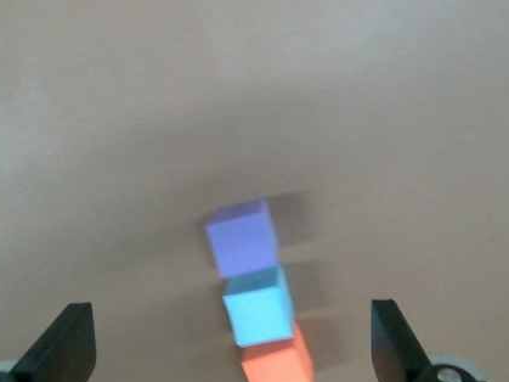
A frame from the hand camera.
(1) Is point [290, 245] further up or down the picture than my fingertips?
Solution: Up
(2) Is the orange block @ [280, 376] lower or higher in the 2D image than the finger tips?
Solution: Lower
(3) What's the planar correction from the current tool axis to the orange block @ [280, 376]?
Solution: Right 3.1 cm and down 24.2 cm
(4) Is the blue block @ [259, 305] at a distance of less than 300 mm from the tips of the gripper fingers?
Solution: Yes
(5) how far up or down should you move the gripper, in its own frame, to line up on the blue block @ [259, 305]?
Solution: Down 7.0 cm
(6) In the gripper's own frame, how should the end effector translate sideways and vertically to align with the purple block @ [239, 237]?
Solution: Left 1.2 cm and down 8.4 cm
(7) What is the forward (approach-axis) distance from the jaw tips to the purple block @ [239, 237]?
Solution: ~32.4 cm
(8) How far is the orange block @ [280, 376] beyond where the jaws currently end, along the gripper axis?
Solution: ~32.4 cm
